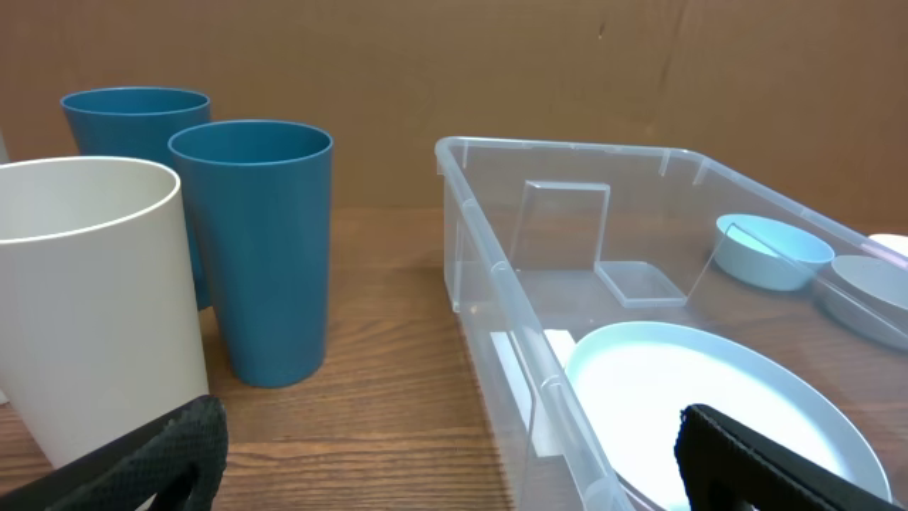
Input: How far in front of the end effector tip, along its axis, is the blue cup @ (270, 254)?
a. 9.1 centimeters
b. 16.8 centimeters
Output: b. 16.8 centimeters
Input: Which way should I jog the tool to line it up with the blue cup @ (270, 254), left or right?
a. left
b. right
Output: a. left
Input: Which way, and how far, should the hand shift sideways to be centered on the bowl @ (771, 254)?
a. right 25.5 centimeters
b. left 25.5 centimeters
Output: a. right 25.5 centimeters
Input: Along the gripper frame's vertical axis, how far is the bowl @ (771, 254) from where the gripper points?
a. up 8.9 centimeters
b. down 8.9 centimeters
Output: b. down 8.9 centimeters
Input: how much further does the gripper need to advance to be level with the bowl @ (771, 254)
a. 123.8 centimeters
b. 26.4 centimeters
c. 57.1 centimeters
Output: b. 26.4 centimeters
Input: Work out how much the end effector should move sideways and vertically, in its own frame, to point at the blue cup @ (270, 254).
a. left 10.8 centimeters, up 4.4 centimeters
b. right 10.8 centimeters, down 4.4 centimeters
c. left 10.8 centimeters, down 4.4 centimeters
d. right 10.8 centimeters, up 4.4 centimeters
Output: c. left 10.8 centimeters, down 4.4 centimeters
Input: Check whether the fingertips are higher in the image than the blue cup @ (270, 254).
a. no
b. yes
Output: a. no
